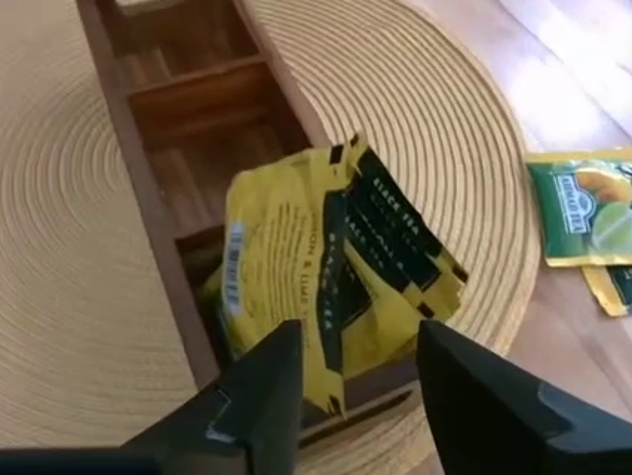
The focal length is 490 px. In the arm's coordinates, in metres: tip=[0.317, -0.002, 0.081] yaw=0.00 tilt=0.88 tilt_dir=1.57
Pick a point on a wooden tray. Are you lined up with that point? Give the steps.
Wooden tray: at (171, 89)
Where the gripper would land if it went straight down: (362, 387)
Error right in the picture: about -0.079 m
Error up in the picture: about 0.135 m
Picture right, in the arm's axes = (cos(yaw), sin(yaw)) = (cos(0.00), sin(0.00)) = (1.000, 0.000)
Picture up, in the arm's axes = (-sin(yaw), cos(yaw)) = (0.000, 1.000)
Move = error right * picture right + error up * picture up = -0.079 * (1.000, 0.000) + 0.135 * (0.000, 1.000) = (-0.079, 0.135) m
Goal = tip + move = (0.317, -0.002) + (-0.079, 0.135) = (0.238, 0.133) m
Distance to move = sqrt((-0.079)^2 + 0.135^2) = 0.156 m
Lined up (within 0.02 m)? 0.156 >= 0.02, so no
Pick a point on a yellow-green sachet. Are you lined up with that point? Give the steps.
Yellow-green sachet: at (324, 267)
Where the gripper would land if it went straight down: (362, 387)
Error right in the picture: about -0.011 m
Error up in the picture: about 0.022 m
Picture right, in the arm's axes = (cos(yaw), sin(yaw)) = (cos(0.00), sin(0.00)) = (1.000, 0.000)
Picture up, in the arm's axes = (-sin(yaw), cos(yaw)) = (0.000, 1.000)
Move = error right * picture right + error up * picture up = -0.011 * (1.000, 0.000) + 0.022 * (0.000, 1.000) = (-0.011, 0.022) m
Goal = tip + move = (0.317, -0.002) + (-0.011, 0.022) = (0.306, 0.020) m
Distance to move = sqrt((-0.011)^2 + 0.022^2) = 0.025 m
Lined up (within 0.02 m)? 0.025 >= 0.02, so no
